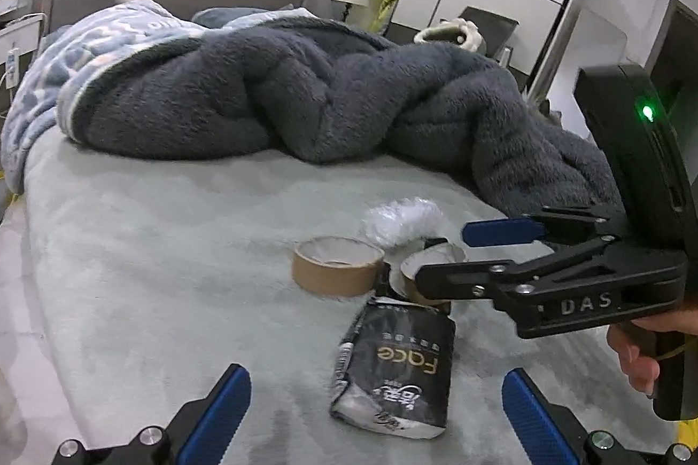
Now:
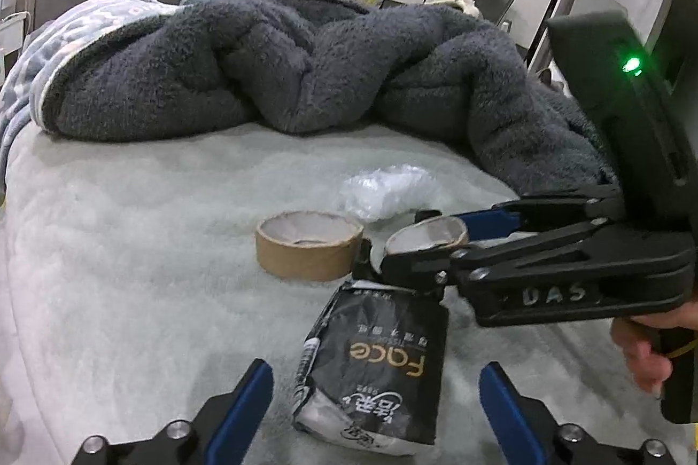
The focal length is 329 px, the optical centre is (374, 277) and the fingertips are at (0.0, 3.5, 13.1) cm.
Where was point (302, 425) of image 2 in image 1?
[338, 412]
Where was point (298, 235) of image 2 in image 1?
[327, 257]
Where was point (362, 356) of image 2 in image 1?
[387, 358]
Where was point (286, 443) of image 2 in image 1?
[323, 428]
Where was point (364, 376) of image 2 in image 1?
[390, 373]
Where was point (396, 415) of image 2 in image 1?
[417, 403]
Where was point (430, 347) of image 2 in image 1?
[441, 351]
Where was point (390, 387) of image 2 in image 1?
[411, 382]
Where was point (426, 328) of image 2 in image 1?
[438, 336]
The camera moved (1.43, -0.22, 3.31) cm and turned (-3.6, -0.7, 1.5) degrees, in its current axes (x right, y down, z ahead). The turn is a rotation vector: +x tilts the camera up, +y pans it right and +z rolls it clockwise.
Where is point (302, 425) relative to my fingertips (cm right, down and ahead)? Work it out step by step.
Same point in image 1: (338, 412)
Lens distortion: too large to triangulate
Estimated depth ≈ 11.5 cm
Right of the camera ≈ -2.8 cm
Down from the camera ≈ 5.7 cm
Offset = (right, down, depth) - fingertips = (-2.8, 5.7, 11.5) - (0.0, 3.5, 13.1) = (-2.8, 2.2, -1.6) cm
Would closing now pinch that exact spot? maybe
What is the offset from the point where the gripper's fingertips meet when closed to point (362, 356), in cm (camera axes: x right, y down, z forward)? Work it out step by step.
Same point in image 1: (387, 358)
Lens distortion: small
Without the rotation = (387, 358) rotated by (3.6, 0.7, -1.5) degrees = (393, 336)
Shift in x = 393 - 362 = 31 px
Pixels from centre = 393 - 374 = 19 px
Depth = (focal length × move right - pixels from centre × move ahead) / shift = (329 × 1.43 - 19 × 3.31) / 31 = (470.47 - 62.89) / 31 = 407.58 / 31 = 13.1 cm
Right of the camera = (x - centre x) × depth / focal length = (362 - 374) × 13.1 / 329 = -0.5 cm
Down from the camera = (y - centre y) × depth / focal length = (356 - 277) × 13.1 / 329 = 3.1 cm
Offset = (right, down, depth) - fingertips = (-0.5, 3.1, 13.1) - (0.0, 3.5, 13.1) = (-0.5, -0.4, 0.0) cm
Would closing now pinch that exact spot? yes
